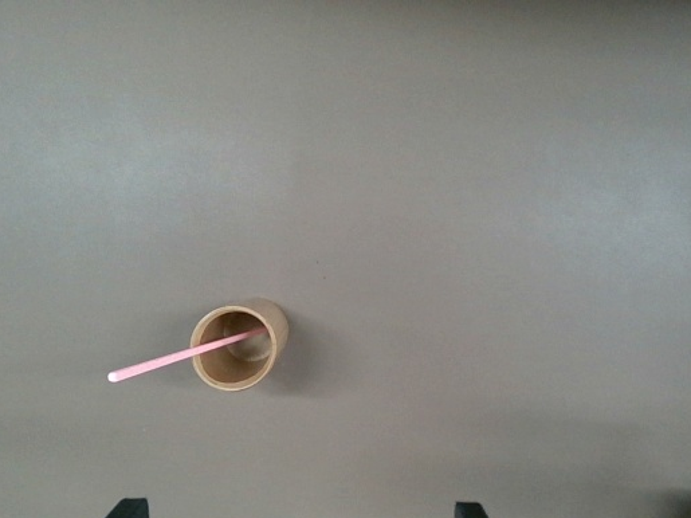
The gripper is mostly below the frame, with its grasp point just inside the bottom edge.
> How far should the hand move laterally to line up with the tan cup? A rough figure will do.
0.10m to the left
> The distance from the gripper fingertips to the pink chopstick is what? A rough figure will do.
0.29m
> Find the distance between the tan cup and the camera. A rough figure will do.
0.58m
